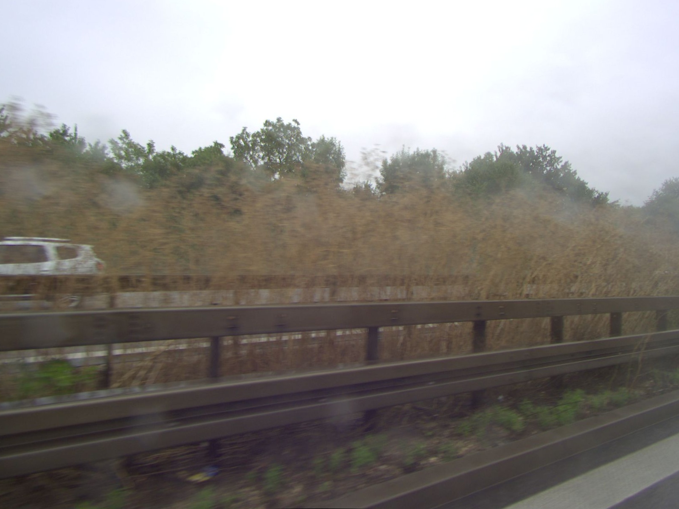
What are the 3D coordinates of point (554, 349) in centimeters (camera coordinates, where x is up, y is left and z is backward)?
(-90, -211, -419)

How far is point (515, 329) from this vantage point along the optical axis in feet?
17.7

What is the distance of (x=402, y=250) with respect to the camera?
3840 millimetres

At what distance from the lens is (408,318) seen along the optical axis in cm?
355

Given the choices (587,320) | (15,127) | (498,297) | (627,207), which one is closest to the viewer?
(15,127)

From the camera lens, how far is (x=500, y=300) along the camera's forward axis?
14.6 ft

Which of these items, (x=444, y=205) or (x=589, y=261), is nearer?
(x=444, y=205)

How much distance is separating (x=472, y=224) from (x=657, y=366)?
119 inches

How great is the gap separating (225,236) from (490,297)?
2687mm

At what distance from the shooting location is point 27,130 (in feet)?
8.08

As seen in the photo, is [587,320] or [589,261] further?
[587,320]

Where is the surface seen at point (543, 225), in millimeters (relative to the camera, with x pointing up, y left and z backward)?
(319, -2342, -4891)

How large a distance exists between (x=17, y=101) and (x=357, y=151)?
8.79 feet

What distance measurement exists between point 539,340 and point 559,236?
48.0 inches

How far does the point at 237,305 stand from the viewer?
3.10 m

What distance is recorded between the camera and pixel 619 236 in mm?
5859

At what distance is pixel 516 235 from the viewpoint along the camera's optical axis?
4457 mm

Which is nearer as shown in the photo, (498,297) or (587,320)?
(498,297)

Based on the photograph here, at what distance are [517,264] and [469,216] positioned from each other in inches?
28.6

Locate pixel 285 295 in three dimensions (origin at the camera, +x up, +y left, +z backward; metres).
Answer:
(-0.32, 0.45, -3.42)

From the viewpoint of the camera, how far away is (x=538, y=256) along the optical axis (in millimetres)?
4894

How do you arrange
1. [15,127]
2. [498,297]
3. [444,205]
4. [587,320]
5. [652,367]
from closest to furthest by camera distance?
[15,127] < [444,205] < [498,297] < [652,367] < [587,320]

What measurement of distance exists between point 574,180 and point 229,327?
79.4 m
